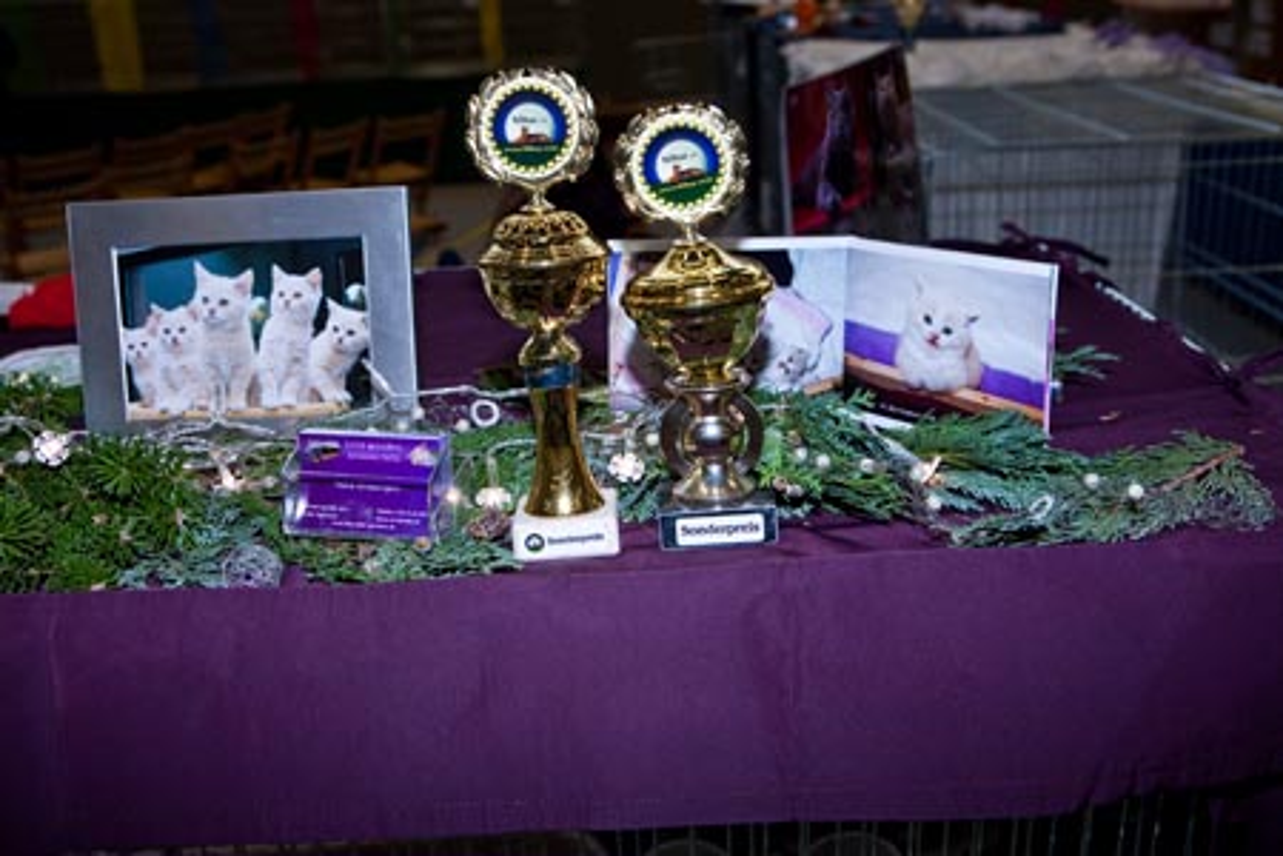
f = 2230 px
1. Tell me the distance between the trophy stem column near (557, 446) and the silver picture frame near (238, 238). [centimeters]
roughly 26.8 centimeters
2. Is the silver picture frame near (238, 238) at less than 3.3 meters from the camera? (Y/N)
Y
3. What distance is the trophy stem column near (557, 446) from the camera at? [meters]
roughly 1.264 meters
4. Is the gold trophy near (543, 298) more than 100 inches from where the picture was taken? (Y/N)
N
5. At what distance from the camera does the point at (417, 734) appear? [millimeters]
roughly 1227 millimeters
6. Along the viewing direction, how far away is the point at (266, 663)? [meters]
roughly 1.218 meters
